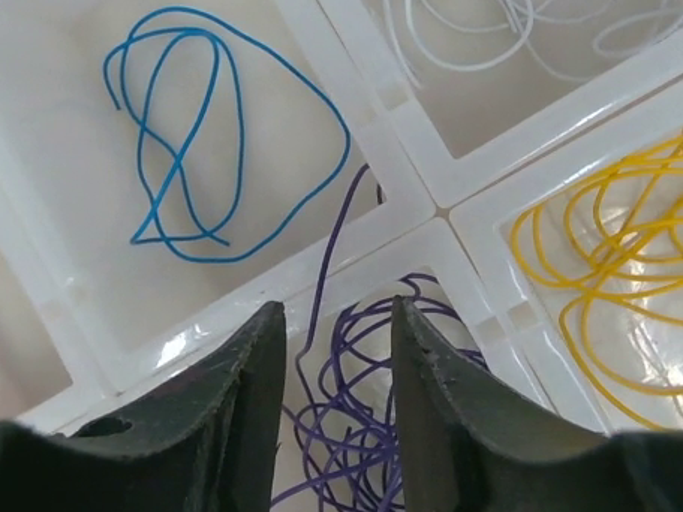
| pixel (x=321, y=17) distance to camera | 0.17 meters |
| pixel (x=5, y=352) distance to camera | 0.29 meters |
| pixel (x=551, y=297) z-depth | 0.23 meters |
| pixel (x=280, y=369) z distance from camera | 0.14 meters |
